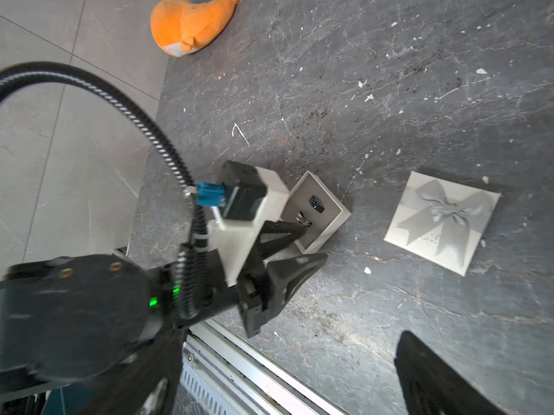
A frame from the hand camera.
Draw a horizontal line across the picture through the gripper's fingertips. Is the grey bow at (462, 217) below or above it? above
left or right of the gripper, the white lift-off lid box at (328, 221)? right
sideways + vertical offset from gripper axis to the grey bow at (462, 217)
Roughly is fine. right by 167 millimeters, down by 22 millimeters
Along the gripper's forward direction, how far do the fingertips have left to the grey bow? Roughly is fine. around 141 millimeters
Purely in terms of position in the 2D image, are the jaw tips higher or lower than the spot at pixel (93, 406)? higher
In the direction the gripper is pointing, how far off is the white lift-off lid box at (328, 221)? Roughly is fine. around 197 millimeters
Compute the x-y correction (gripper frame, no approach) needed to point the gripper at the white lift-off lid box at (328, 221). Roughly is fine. right by 44 millimeters, down by 59 millimeters
